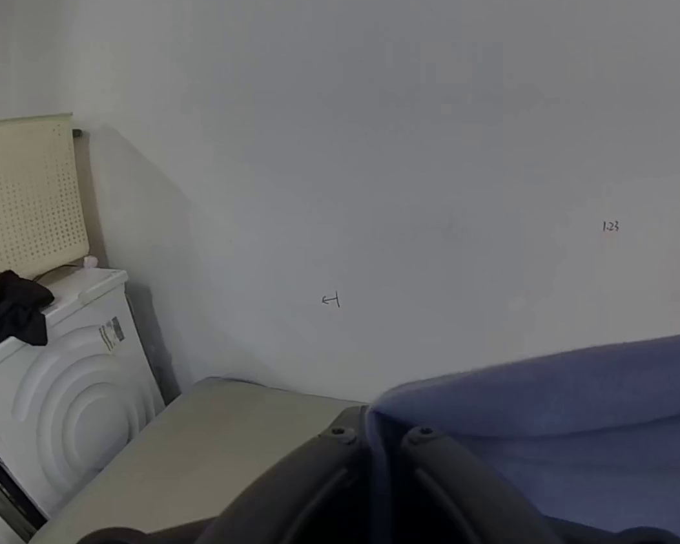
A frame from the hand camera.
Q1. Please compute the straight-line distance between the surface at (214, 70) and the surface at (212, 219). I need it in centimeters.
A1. ~38.2 cm

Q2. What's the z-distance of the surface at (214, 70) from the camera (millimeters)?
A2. ~783 mm

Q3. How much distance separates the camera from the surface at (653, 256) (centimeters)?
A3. ~61.7 cm

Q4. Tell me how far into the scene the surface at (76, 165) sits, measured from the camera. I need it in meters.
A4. ~1.041 m

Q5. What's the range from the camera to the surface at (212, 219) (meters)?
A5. ~0.929 m

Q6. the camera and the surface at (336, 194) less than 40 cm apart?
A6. No

